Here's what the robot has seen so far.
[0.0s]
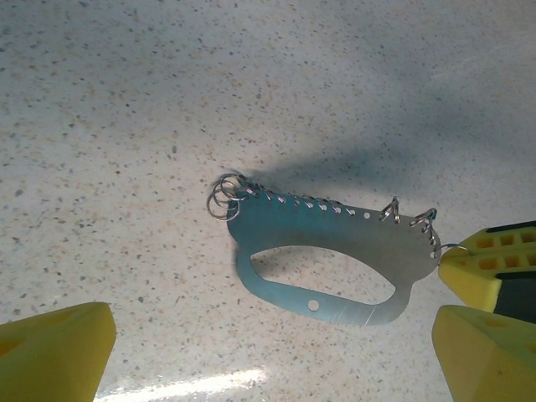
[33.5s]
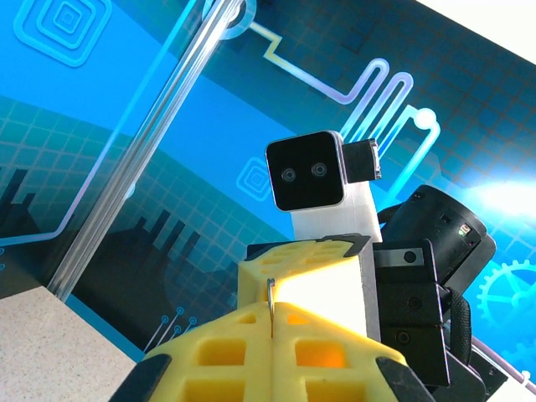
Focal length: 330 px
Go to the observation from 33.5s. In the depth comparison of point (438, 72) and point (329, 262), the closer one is point (329, 262).
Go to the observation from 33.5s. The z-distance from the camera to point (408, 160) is sixty-three centimetres.
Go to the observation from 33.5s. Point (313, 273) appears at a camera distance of eleven centimetres.
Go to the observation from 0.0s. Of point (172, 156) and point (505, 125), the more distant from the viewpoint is point (505, 125).
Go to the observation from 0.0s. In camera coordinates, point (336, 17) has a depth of thirty-two centimetres.
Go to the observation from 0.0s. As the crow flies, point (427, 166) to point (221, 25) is twenty-eight centimetres.
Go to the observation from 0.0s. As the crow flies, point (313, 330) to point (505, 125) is forty-three centimetres.
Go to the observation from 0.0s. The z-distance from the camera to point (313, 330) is twenty-nine centimetres.
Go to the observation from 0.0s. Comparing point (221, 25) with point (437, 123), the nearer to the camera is point (221, 25).
